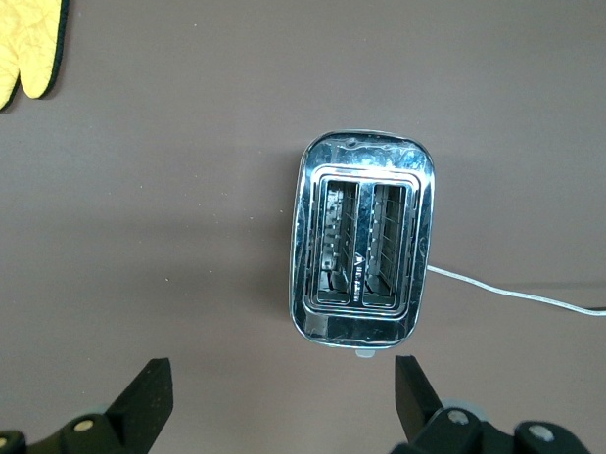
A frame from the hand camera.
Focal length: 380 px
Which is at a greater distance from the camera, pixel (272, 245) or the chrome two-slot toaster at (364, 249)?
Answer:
pixel (272, 245)
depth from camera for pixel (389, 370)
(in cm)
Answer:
roughly 62.8 centimeters
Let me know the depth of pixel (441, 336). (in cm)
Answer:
roughly 61.8 centimeters
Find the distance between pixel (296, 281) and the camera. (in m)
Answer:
roughly 0.434 meters
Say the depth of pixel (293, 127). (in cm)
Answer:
roughly 58.8 centimeters
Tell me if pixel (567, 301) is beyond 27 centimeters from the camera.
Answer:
yes
